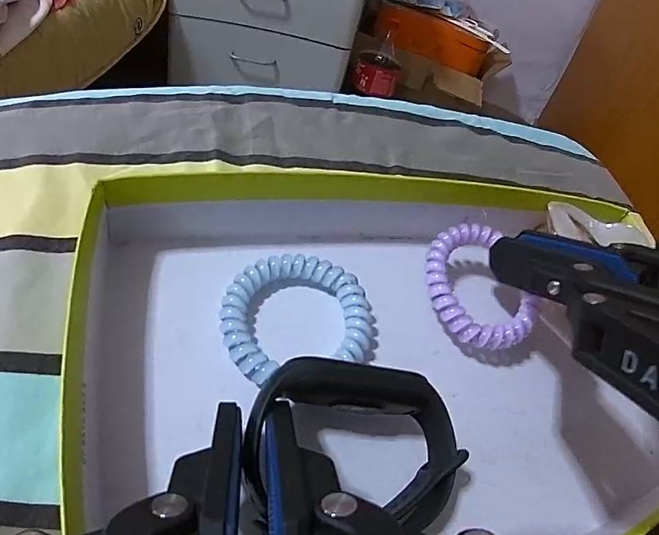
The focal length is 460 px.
How far away does the green-rimmed tray at (86, 307) sit from the point where this was shot? I need it in inches.
=> 4.6 inches
Tell me how far into the scene the surface at (484, 313) sits, measured from the camera. I need it in inches.
=> 7.3 inches
Estimate the real-world distance between the green-rimmed tray at (86, 307) and the surface at (484, 313). I need it in inches.
=> 6.0 inches
how far away is the surface at (263, 247) from the camera in this shot
I need it in inches.
=> 6.8 inches
depth of the surface at (628, 417)
I need it in inches.
=> 7.0 inches
